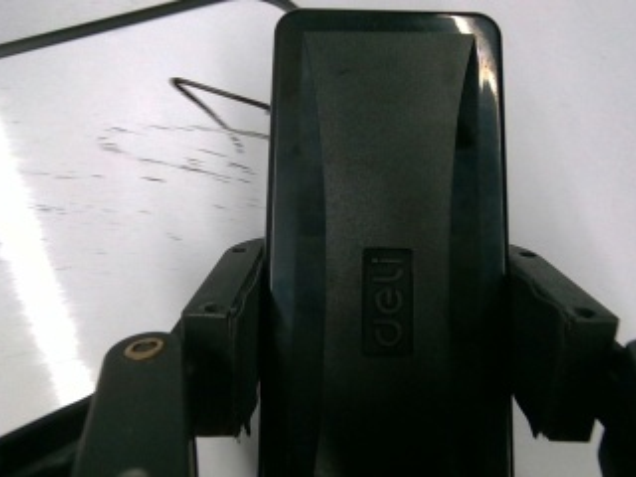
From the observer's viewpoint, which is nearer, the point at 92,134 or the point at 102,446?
the point at 102,446

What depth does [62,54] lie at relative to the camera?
0.112 meters

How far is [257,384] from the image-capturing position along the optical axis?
0.255 feet

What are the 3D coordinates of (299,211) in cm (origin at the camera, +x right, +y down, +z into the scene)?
(-0.3, -0.5, 7.9)

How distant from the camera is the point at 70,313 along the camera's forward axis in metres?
0.105

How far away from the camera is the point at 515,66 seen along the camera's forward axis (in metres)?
0.137

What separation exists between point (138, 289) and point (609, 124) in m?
0.154

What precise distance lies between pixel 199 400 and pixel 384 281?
0.117 ft

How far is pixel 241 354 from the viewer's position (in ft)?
0.220

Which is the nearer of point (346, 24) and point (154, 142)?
point (346, 24)

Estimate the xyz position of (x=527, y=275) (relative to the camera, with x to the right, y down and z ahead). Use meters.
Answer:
(0.037, 0.006, 0.075)

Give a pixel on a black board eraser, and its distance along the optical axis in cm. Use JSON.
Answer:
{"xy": [386, 199], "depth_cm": 7.8}

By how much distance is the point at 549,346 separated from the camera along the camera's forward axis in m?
0.065

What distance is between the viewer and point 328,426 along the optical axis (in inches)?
2.95

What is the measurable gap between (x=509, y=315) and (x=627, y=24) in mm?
134

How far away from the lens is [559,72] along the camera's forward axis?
0.139 m

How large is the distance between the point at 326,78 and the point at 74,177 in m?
0.070

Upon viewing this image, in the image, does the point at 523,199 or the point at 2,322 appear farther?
the point at 523,199
